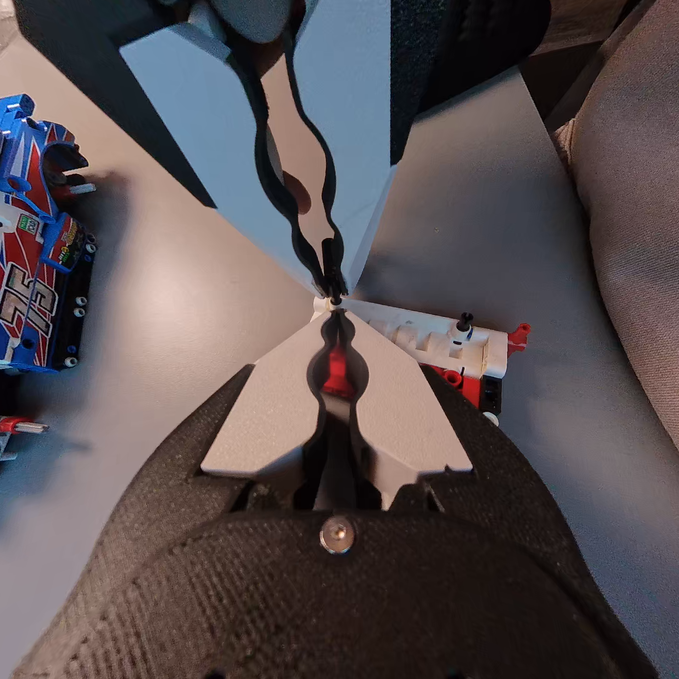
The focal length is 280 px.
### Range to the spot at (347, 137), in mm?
85 mm

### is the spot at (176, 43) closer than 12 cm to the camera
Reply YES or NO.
YES

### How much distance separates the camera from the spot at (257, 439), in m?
0.071 m

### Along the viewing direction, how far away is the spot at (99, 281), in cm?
18.9 cm

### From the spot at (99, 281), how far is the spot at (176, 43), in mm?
176 mm

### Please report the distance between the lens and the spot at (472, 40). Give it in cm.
19.1 cm

